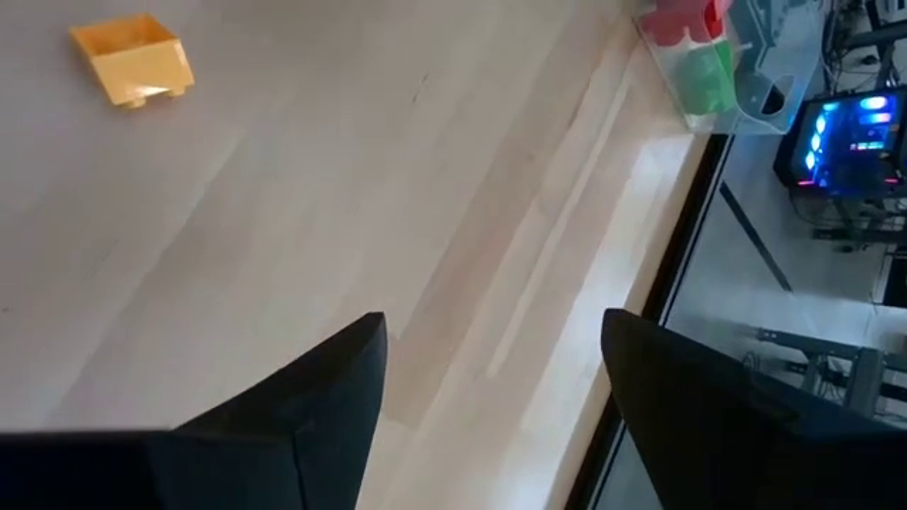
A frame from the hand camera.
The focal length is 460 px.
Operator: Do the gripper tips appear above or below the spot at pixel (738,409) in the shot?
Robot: The gripper tips appear above the spot at pixel (738,409) in the shot.
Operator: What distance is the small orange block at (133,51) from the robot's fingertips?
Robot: The distance from the fingertips to the small orange block at (133,51) is 6.9in.
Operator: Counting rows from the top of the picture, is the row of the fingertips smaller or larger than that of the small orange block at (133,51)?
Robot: The row number is larger for the fingertips.
